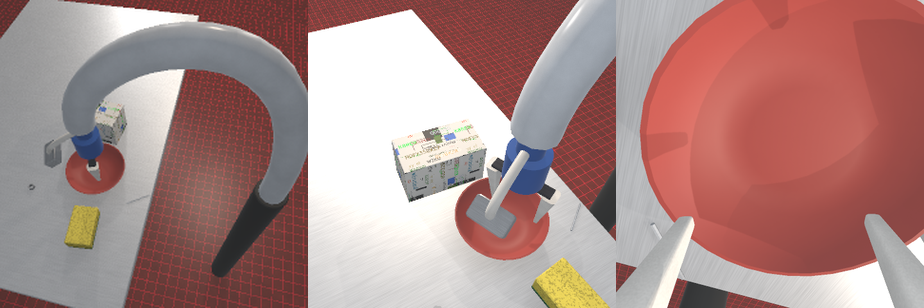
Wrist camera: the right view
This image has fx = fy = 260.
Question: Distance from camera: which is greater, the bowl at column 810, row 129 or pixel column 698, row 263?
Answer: pixel column 698, row 263

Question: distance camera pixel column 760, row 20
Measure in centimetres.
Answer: 11 centimetres

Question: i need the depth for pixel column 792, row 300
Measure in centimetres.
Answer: 24 centimetres

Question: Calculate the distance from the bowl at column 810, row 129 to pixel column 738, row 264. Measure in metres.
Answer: 0.10 metres

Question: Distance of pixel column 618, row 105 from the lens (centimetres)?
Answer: 15 centimetres

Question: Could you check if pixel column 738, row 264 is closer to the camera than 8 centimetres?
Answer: no

